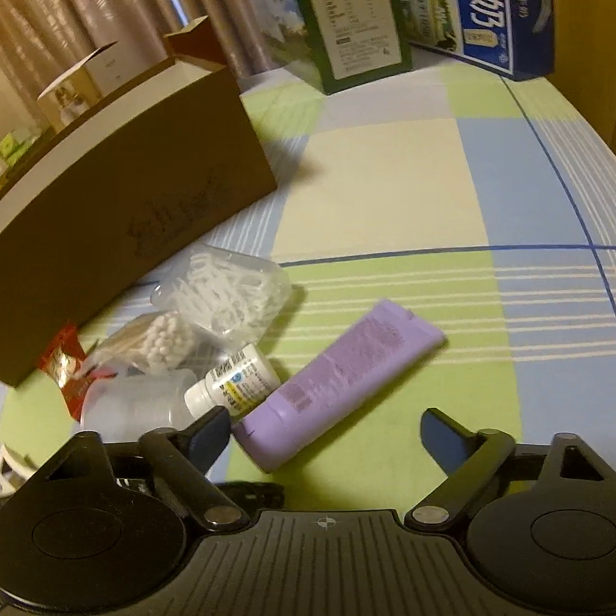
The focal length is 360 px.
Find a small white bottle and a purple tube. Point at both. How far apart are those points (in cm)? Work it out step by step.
Small white bottle: pixel (237, 379), depth ≈ 17.3 cm
Purple tube: pixel (336, 383), depth ≈ 16.3 cm
Difference in the image plane ≈ 4.9 cm
Depth difference = 17.3 - 16.3 = 1.0 cm
Straight-line distance = √(difference in the image plane² + depth difference²) = √(4.9² + 1.0²) = 5.0 cm
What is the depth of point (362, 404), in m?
0.18
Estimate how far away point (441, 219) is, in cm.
22.5
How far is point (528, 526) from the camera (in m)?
0.05
